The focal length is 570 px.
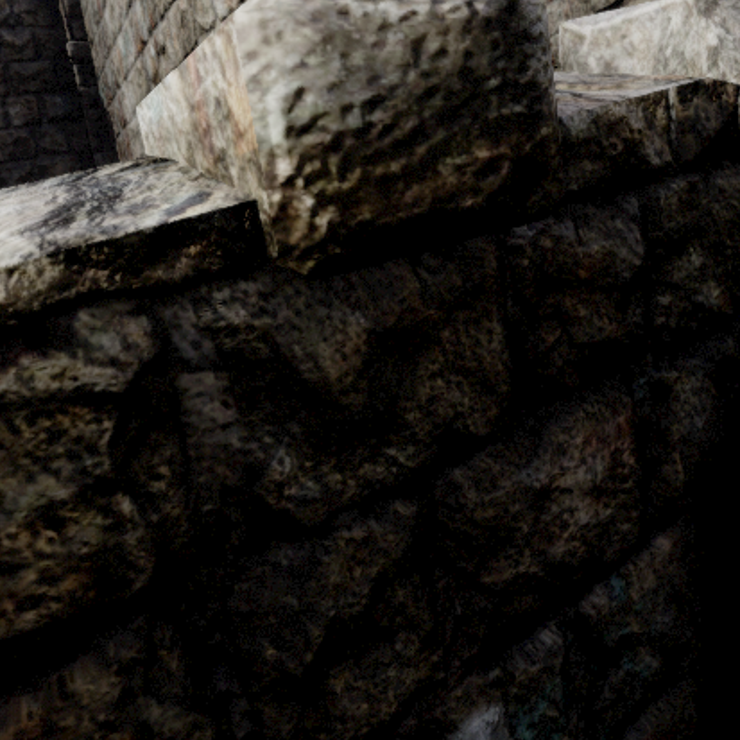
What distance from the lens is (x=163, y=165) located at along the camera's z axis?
1150mm

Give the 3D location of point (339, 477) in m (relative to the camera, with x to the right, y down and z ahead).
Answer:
(-0.06, 0.18, 1.07)

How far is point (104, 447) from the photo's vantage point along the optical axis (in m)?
0.85

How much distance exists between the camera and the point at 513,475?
4.27ft

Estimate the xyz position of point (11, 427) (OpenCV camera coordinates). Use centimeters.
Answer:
(-48, 7, 78)

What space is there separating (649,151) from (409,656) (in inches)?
50.0

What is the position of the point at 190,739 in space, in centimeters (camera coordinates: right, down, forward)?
(-29, 58, 101)

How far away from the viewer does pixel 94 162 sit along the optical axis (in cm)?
860

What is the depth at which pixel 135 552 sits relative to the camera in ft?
2.96

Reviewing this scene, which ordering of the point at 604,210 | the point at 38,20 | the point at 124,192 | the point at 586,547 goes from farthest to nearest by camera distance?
the point at 38,20
the point at 586,547
the point at 604,210
the point at 124,192

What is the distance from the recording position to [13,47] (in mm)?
7937

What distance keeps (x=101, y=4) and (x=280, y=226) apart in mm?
8131

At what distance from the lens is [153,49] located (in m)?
5.28

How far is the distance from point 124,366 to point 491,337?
0.71 metres

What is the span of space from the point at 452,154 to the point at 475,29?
23 centimetres

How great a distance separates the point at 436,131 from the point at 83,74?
31.2 feet

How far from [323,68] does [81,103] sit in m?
9.45

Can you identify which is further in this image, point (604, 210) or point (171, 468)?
point (604, 210)

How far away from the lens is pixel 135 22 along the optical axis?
558cm

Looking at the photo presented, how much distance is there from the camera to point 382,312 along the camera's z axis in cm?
105

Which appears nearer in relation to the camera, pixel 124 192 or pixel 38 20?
pixel 124 192

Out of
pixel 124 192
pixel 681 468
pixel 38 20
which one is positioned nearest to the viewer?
pixel 124 192

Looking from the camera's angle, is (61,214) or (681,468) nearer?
(61,214)
